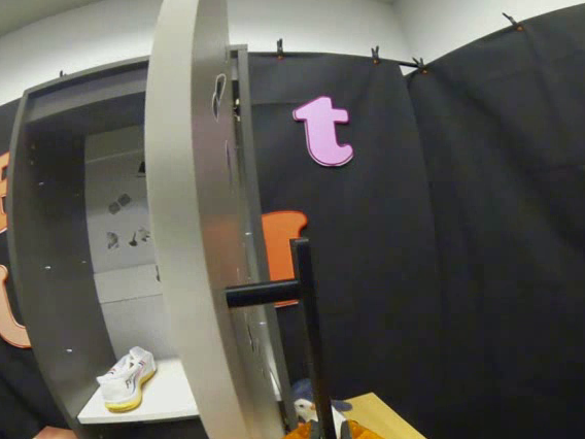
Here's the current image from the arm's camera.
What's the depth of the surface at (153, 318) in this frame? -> Around 47.1 cm.
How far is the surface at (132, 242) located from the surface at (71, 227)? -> It's about 10.6 cm.
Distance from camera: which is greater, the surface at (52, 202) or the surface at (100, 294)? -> The surface at (100, 294) lies farther out.
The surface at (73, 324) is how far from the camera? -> Around 36.0 cm.
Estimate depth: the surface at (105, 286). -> The camera is 46.2 cm from the surface at (105, 286).
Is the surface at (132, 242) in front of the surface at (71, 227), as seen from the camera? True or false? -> False
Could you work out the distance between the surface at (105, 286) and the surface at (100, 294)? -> 1.6 cm
